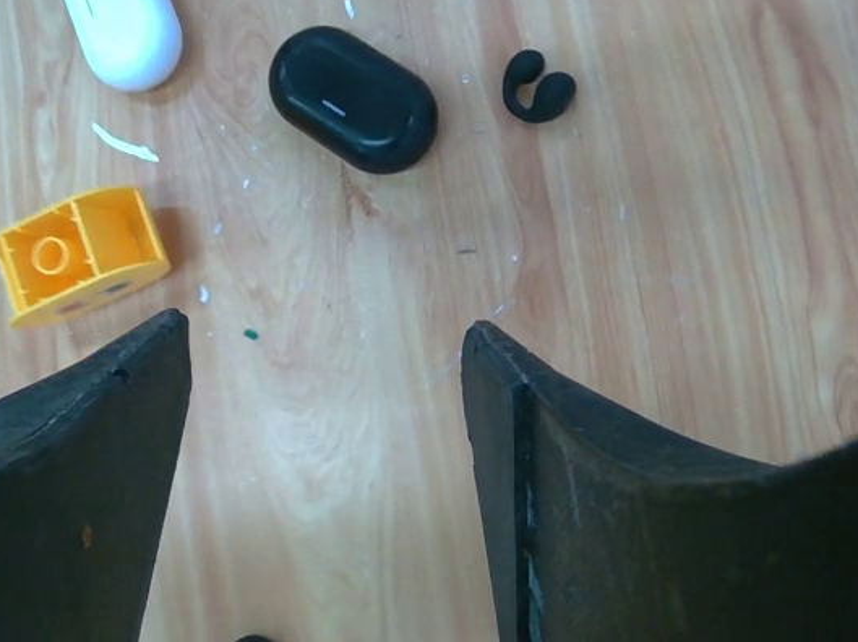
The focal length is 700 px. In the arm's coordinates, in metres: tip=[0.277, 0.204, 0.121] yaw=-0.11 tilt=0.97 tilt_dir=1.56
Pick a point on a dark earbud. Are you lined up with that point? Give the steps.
Dark earbud: at (557, 89)
Going straight down, the gripper lands at: (382, 324)
Offset right in the image ≈ 0.064 m
Offset up in the image ≈ 0.080 m
Image right, in the arm's axes = (cos(yaw), sin(yaw)) = (cos(-0.11), sin(-0.11)) = (0.994, -0.110)
Image up, in the arm's axes = (-sin(yaw), cos(yaw)) = (0.110, 0.994)
Move = offset right * image right + offset up * image up = 0.064 * (0.994, -0.110) + 0.080 * (0.110, 0.994) = (0.072, 0.072) m
Target = tip + move = (0.277, 0.204) + (0.072, 0.072) = (0.349, 0.276) m
Distance to move = sqrt(0.072^2 + 0.072^2) = 0.102 m
Lined up (within 0.02 m)? 0.102 >= 0.02, so no
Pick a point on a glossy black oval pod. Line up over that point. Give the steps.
Glossy black oval pod: at (351, 98)
Going straight down, the gripper lands at: (382, 324)
Offset right in the image ≈ -0.007 m
Offset up in the image ≈ 0.080 m
Image right, in the arm's axes = (cos(yaw), sin(yaw)) = (cos(-0.11), sin(-0.11)) = (0.994, -0.110)
Image up, in the arm's axes = (-sin(yaw), cos(yaw)) = (0.110, 0.994)
Move = offset right * image right + offset up * image up = -0.007 * (0.994, -0.110) + 0.080 * (0.110, 0.994) = (0.002, 0.080) m
Target = tip + move = (0.277, 0.204) + (0.002, 0.080) = (0.279, 0.284) m
Distance to move = sqrt(0.002^2 + 0.080^2) = 0.080 m
Already lined up (within 0.02 m)? 0.080 >= 0.02, so no
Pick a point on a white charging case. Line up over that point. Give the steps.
White charging case: at (127, 25)
Going straight down, the gripper lands at: (382, 324)
Offset right in the image ≈ -0.093 m
Offset up in the image ≈ 0.114 m
Image right, in the arm's axes = (cos(yaw), sin(yaw)) = (cos(-0.11), sin(-0.11)) = (0.994, -0.110)
Image up, in the arm's axes = (-sin(yaw), cos(yaw)) = (0.110, 0.994)
Move = offset right * image right + offset up * image up = -0.093 * (0.994, -0.110) + 0.114 * (0.110, 0.994) = (-0.080, 0.124) m
Target = tip + move = (0.277, 0.204) + (-0.080, 0.124) = (0.197, 0.328) m
Distance to move = sqrt((-0.080)^2 + 0.124^2) = 0.148 m
Already lined up (within 0.02 m)? 0.148 >= 0.02, so no
